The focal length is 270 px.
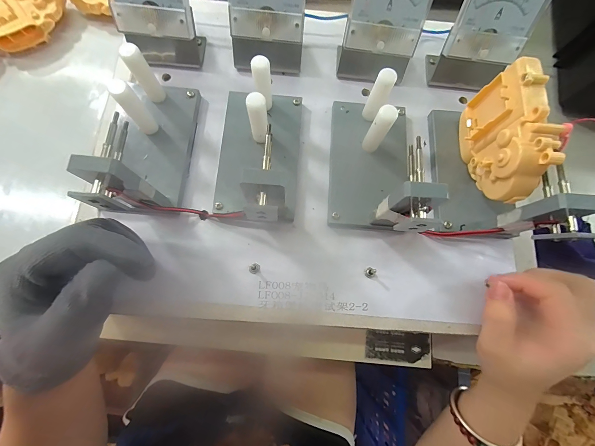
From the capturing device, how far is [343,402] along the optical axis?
432 mm

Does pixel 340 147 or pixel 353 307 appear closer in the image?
pixel 353 307

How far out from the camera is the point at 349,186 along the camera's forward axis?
248mm

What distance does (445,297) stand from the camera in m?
0.233

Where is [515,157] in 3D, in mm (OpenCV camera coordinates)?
(146, -44, 184)

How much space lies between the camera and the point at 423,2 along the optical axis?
227mm

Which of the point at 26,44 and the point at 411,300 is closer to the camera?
the point at 411,300

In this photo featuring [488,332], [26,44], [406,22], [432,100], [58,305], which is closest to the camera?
[58,305]

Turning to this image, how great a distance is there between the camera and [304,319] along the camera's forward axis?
0.225 metres

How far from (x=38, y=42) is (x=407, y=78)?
1.454ft

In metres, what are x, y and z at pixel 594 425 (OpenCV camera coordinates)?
(0.569, 0.387, 0.527)

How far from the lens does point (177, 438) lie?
1.053 feet

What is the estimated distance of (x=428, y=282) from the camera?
0.236 m

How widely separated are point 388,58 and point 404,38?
0.025 meters

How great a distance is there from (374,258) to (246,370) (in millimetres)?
310

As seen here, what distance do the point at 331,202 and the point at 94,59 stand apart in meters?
0.375

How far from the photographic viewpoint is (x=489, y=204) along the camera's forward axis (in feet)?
0.797

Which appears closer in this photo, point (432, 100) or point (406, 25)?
point (406, 25)

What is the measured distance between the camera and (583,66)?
327 millimetres

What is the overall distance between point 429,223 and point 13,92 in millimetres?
482

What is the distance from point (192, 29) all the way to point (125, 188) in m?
0.158

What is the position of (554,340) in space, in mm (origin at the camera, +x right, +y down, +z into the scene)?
(176, 80, 189)

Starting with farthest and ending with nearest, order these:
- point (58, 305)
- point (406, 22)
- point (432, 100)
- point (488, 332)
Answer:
point (432, 100) > point (406, 22) > point (488, 332) > point (58, 305)
